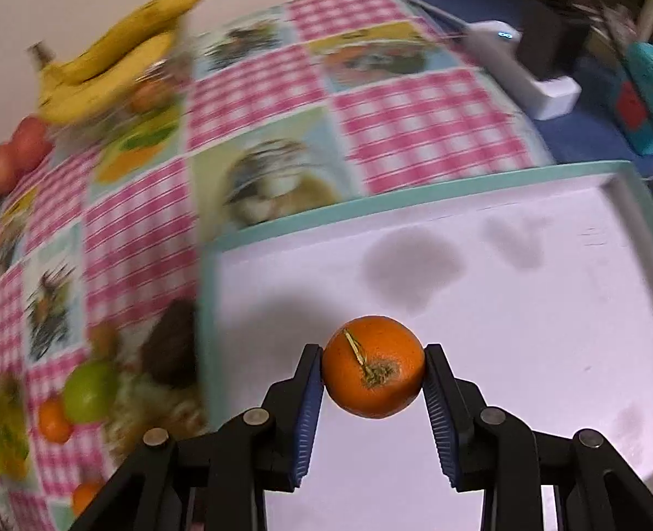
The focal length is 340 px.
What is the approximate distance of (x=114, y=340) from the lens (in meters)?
0.19

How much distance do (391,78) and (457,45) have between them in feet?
0.30

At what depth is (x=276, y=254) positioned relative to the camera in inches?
7.94

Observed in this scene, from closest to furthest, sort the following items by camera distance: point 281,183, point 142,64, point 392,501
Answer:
1. point 392,501
2. point 281,183
3. point 142,64

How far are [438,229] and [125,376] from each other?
22.9 centimetres

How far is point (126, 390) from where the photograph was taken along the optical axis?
190 mm

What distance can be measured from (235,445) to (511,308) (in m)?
0.16

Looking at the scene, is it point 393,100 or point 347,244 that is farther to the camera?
point 393,100

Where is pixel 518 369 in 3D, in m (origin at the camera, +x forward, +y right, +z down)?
(0.152, 0.101, 0.056)

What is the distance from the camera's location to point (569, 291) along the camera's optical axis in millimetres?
159

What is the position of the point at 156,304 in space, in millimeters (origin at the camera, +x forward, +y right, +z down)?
(208, -117, 26)

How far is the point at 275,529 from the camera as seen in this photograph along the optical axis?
14.3 centimetres

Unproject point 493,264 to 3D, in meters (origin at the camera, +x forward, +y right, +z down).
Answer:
(0.175, 0.095, -0.001)

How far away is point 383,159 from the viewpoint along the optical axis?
210mm

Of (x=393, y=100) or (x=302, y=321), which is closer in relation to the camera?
(x=302, y=321)

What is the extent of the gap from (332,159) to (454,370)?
0.15 metres

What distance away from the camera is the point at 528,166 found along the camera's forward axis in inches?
7.59

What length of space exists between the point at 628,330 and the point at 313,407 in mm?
194

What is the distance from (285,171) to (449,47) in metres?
0.19

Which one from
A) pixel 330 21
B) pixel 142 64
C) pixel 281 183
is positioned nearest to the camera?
pixel 281 183

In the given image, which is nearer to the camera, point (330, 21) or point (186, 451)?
point (186, 451)

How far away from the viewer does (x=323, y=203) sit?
20.9cm

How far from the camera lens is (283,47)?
292mm
